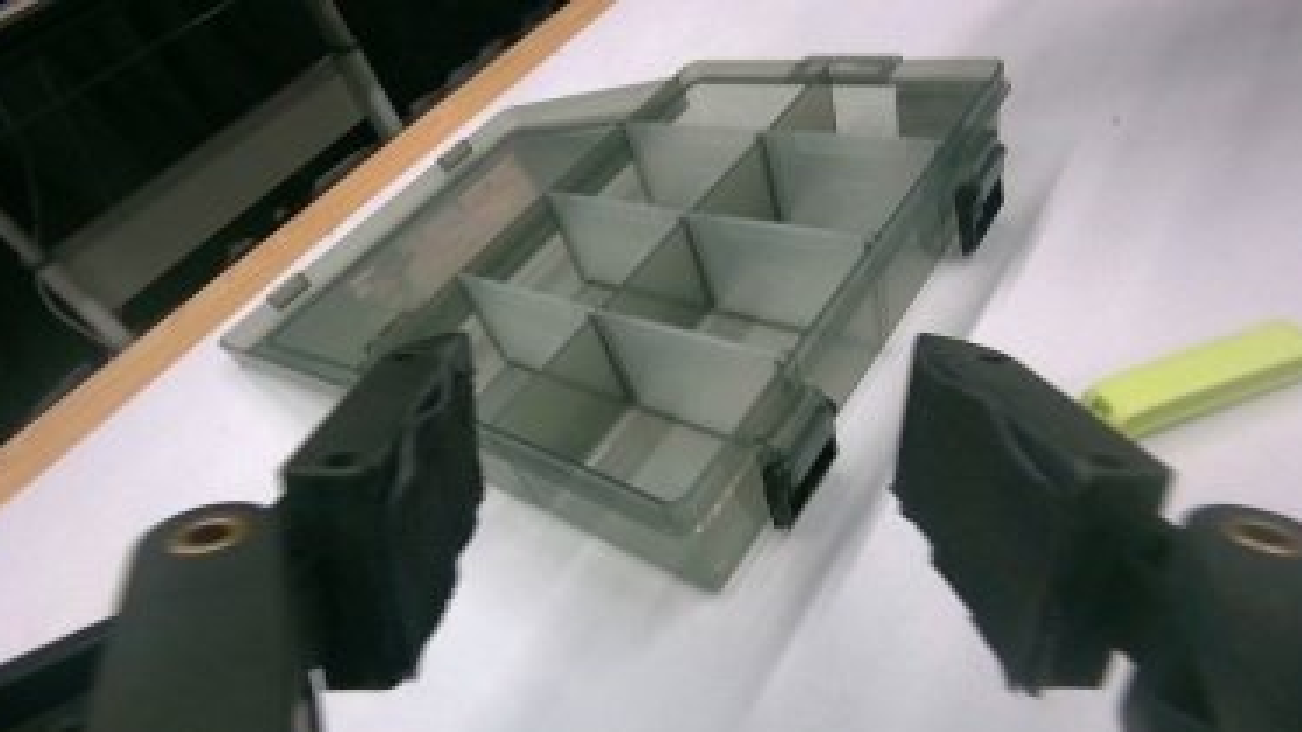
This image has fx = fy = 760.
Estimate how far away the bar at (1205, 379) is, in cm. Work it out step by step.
Actual size ≈ 1.6 cm
Opposite edges: (1195, 348), (1217, 411)
Size in the image = sqrt((1217 - 1195)^2 + (411 - 348)^2) = 67 px
Depth = focal length * actual size / size in the image = 760 * 1.6 / 67 = 18.1 cm
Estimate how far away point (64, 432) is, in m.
0.39
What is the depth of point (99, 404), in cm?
39.9
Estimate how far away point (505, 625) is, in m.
0.21
